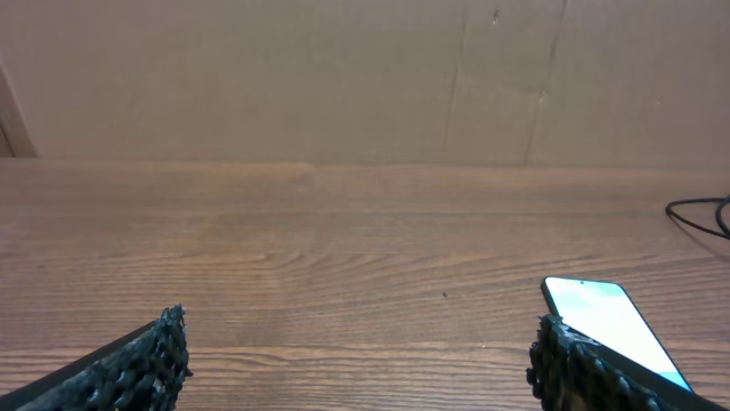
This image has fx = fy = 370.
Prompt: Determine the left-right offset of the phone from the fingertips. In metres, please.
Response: right by 0.207

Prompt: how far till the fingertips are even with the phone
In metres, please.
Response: 0.188

